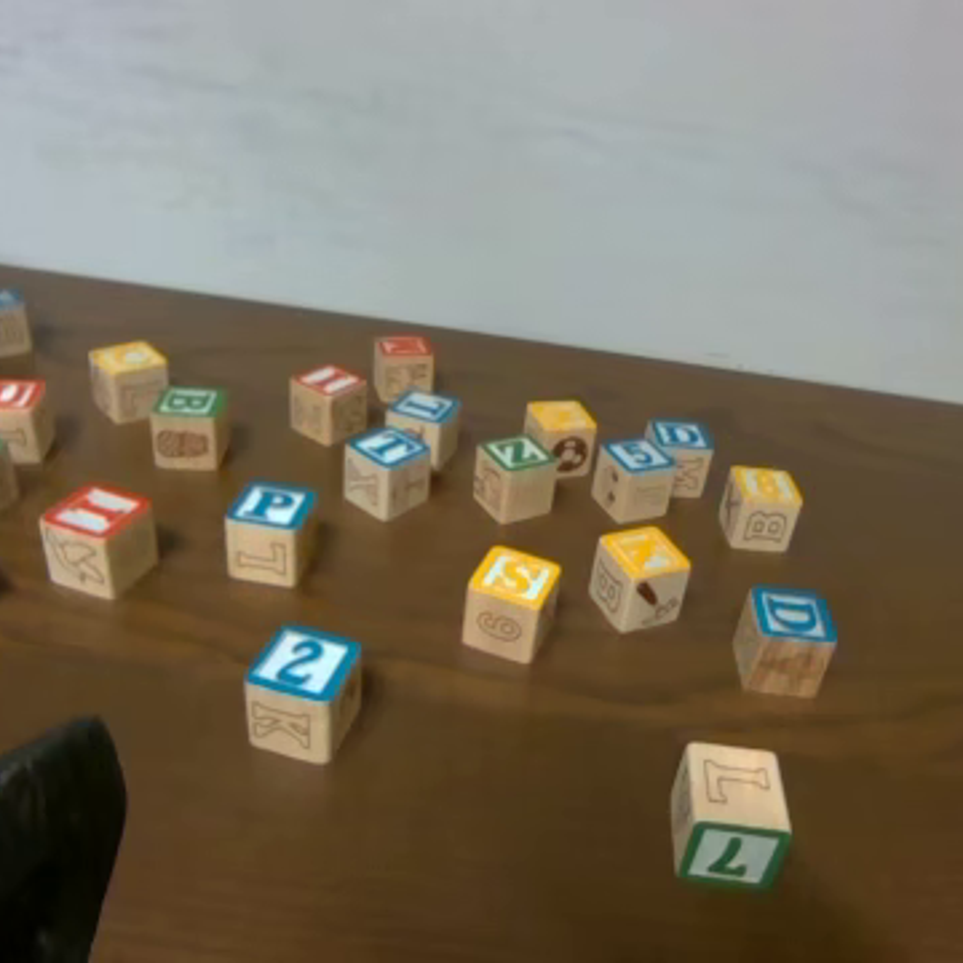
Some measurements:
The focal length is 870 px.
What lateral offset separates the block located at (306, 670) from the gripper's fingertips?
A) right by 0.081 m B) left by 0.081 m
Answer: B)
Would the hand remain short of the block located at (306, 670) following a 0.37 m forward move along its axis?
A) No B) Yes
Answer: A)
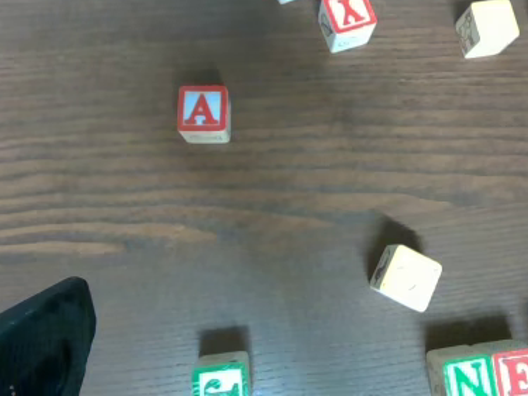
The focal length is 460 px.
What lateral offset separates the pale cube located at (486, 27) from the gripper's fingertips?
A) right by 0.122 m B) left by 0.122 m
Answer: A)
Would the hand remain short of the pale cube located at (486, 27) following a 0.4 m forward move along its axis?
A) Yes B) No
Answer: B)
